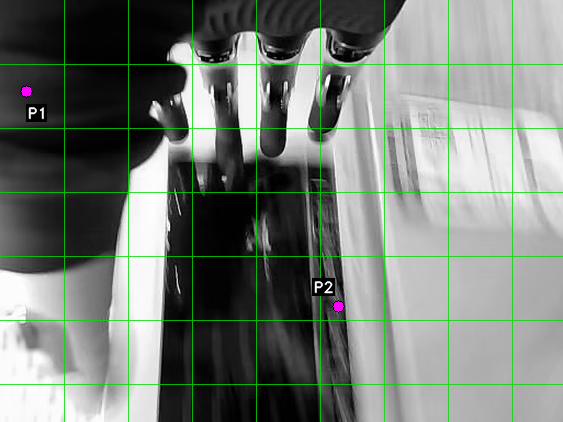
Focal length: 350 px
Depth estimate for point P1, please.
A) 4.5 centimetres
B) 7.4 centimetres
A
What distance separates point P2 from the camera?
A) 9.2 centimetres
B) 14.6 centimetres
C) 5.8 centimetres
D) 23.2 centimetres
B
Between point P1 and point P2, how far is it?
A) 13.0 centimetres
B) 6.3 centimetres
A
